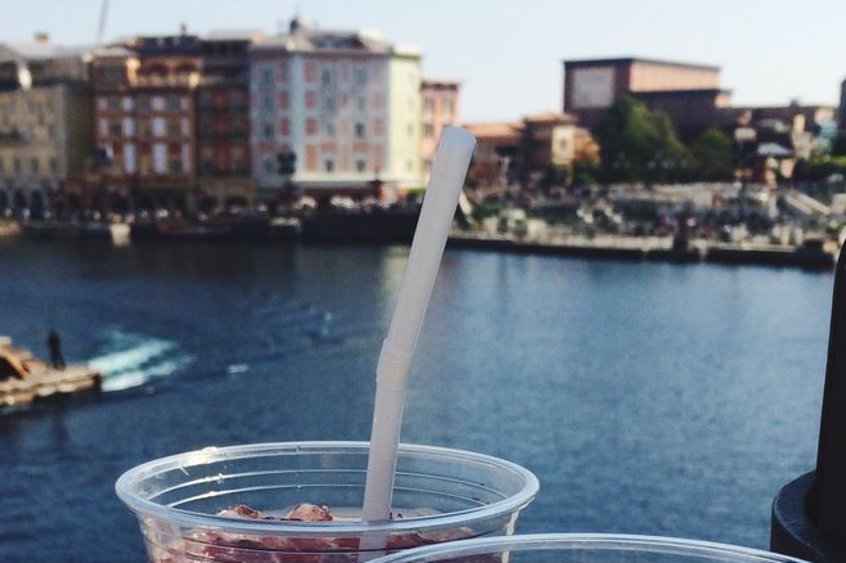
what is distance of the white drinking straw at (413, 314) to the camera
38.0 centimeters

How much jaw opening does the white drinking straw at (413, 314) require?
0.6 centimeters

